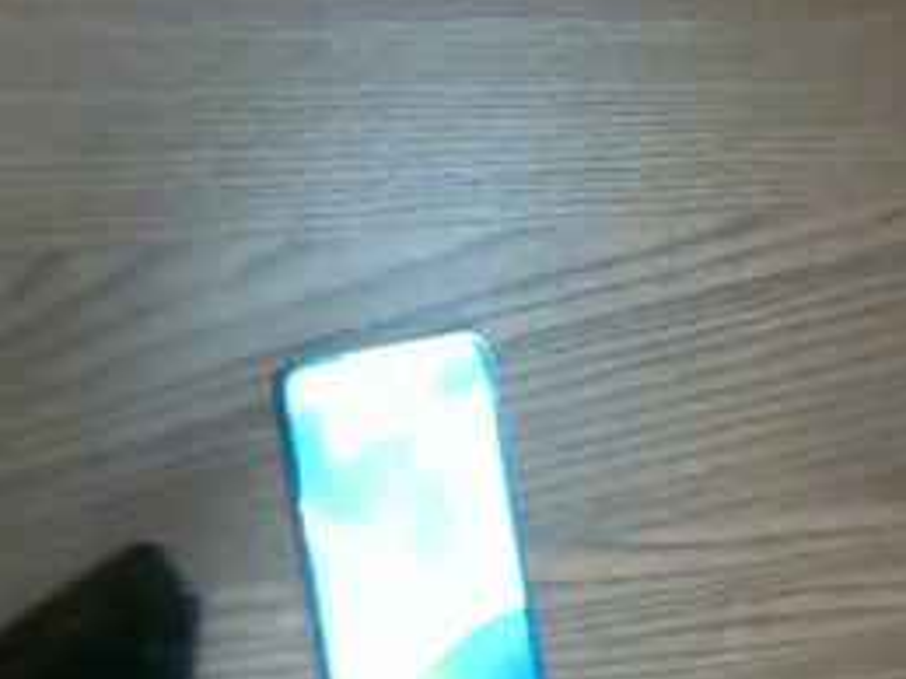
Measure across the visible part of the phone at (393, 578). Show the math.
Physical span ≈ 7.4 cm
Edge pixels: (312, 592), (523, 557)
Span in pixels = sqrt((523 - 312)^2 + (592 - 557)^2) = 214 px
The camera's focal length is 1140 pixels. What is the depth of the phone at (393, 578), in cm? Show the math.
Distance from the camera = focal length * physical span / span in pixels = 1140 * 7.4 / 214 = 39.4 cm
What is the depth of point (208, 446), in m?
0.39
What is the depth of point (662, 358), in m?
0.45
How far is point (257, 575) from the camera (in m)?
0.39
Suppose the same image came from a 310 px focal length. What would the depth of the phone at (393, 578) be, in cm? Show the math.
Distance from the camera = focal length * physical span / span in pixels = 310 * 7.4 / 214 = 10.7 cm
